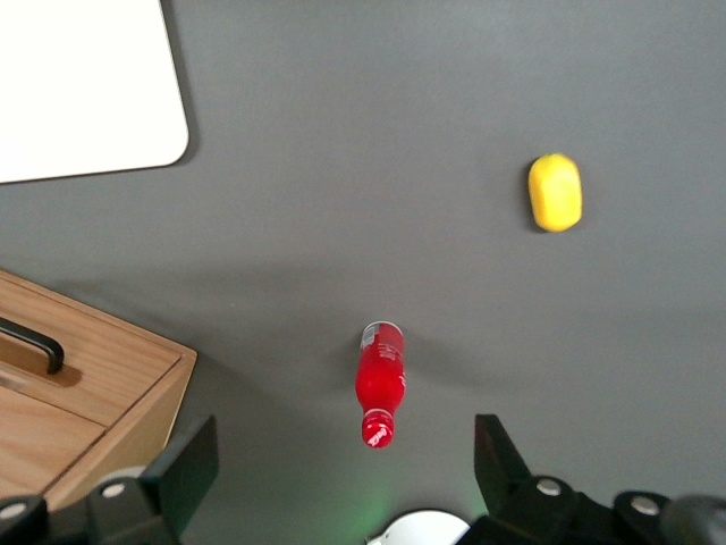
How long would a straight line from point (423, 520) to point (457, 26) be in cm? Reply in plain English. In the real scene, point (423, 520) and point (457, 26) are separated by 61.8 cm, point to point.
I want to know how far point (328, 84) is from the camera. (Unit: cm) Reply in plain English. The depth at point (328, 84) is 45.5 cm.
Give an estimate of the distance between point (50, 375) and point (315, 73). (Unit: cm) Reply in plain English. Point (50, 375) and point (315, 73) are 39.8 cm apart.
